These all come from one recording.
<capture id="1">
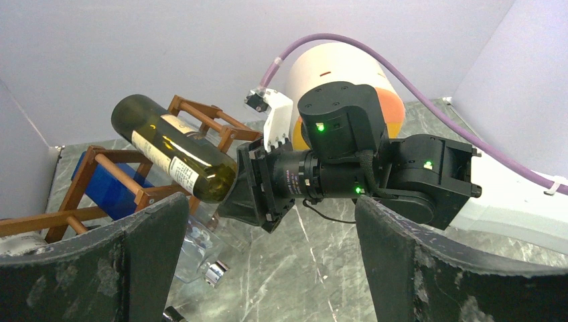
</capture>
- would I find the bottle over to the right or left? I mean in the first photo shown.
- left
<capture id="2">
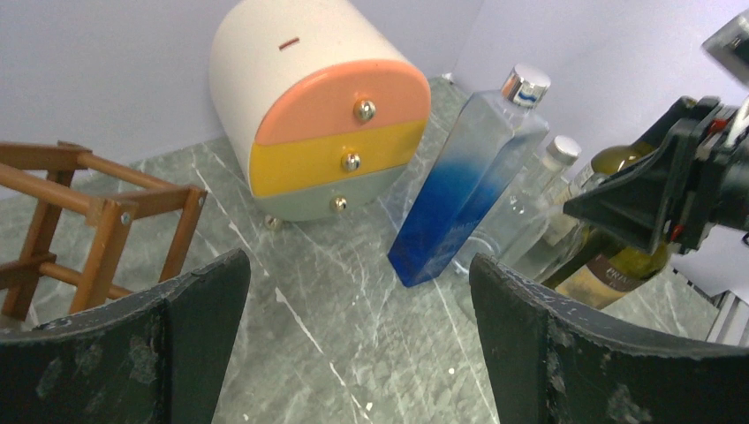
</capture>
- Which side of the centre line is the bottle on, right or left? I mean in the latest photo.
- right
